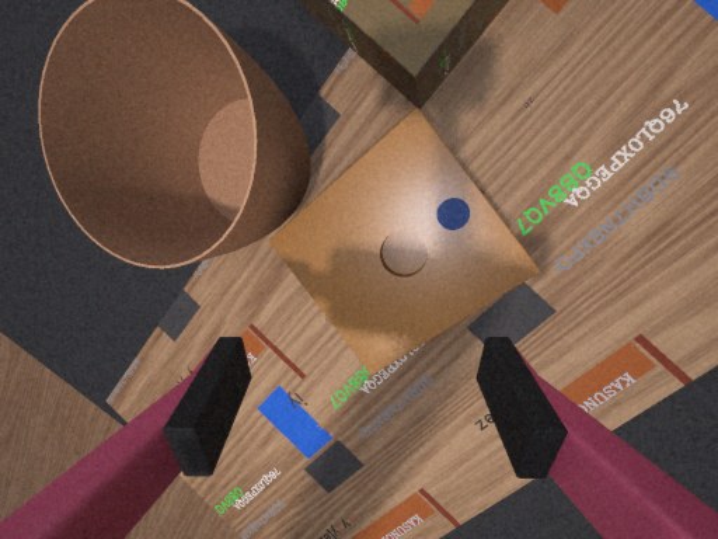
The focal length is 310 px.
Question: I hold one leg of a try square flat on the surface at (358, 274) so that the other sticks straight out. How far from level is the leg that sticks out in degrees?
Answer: 90

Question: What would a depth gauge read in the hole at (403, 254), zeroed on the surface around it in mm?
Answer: 7

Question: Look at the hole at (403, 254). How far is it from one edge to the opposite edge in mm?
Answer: 22

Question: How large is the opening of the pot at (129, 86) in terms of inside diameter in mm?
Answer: 107

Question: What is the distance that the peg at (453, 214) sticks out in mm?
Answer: 16

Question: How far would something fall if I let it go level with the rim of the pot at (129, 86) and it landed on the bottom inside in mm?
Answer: 83

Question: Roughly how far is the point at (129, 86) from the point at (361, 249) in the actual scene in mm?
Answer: 151

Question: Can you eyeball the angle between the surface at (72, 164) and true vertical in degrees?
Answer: 1

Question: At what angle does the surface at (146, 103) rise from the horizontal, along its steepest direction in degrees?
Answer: 82

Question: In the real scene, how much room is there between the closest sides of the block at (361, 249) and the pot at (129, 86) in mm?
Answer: 5

